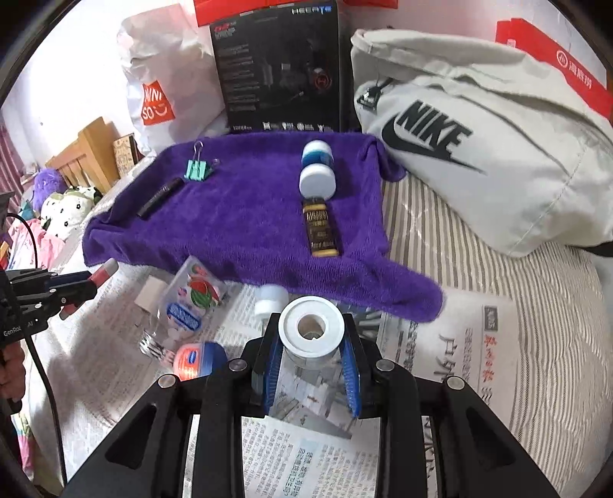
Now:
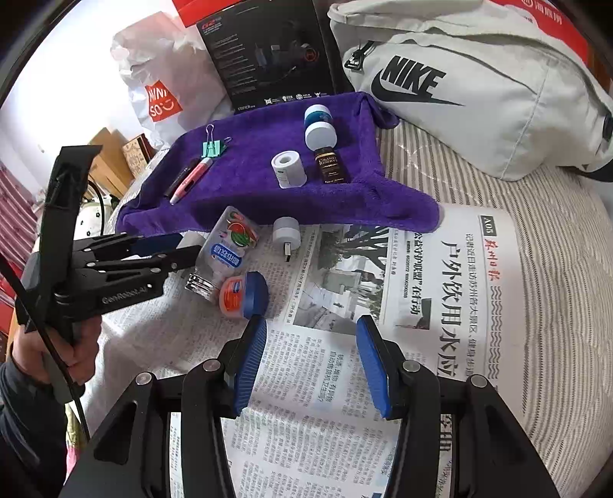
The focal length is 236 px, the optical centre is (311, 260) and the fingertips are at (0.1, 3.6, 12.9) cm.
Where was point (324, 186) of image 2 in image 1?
[313, 258]
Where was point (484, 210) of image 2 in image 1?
[489, 298]
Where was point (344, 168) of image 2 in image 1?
[335, 227]
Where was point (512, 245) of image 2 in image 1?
[512, 341]
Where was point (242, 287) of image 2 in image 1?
[198, 359]
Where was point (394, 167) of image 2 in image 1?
[396, 231]
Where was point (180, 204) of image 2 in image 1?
[150, 232]
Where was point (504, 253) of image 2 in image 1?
[502, 351]
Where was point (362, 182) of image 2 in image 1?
[361, 261]
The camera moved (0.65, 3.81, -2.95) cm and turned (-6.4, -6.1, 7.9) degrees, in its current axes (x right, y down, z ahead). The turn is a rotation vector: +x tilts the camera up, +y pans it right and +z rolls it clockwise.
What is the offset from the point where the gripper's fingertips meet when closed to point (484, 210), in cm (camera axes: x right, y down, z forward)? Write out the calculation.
Match in image 1: (489, 298)
Lens distortion: noticeable, but triangulation still works here
With the camera's turn undone = (489, 298) rotated by (6.4, 6.1, -7.9) degrees = (533, 245)
Disparity in x = 533 − 484 = 49 px
Pixels from centre = 533 − 311 = 222 px
Depth = (focal length × move right − pixels from centre × move ahead) ÷ disparity = (236 × 0.65 − 222 × (-2.95)) ÷ 49 = (153.4 − (-654.9)) ÷ 49 = 808.3 ÷ 49 = 16.5 cm
Right of the camera ≈ 15.4 cm
Down from the camera ≈ -4.5 cm
From the fingertips = (right, down, depth) − fingertips = (15.4, -4.5, 16.5) − (0.1, 3.6, 12.9) = (15.3, -8.1, 3.6) cm
Between the fingers? no
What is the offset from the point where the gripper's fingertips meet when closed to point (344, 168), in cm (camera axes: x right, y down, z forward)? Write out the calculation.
Match in image 1: (335, 227)
Lens distortion: too large to triangulate
Estimated depth ≈ 22.6 cm
Right of the camera ≈ 3.3 cm
Down from the camera ≈ -9.4 cm
From the fingertips = (right, down, depth) − fingertips = (3.3, -9.4, 22.6) − (0.1, 3.6, 12.9) = (3.2, -13.0, 9.7) cm
Between the fingers? no
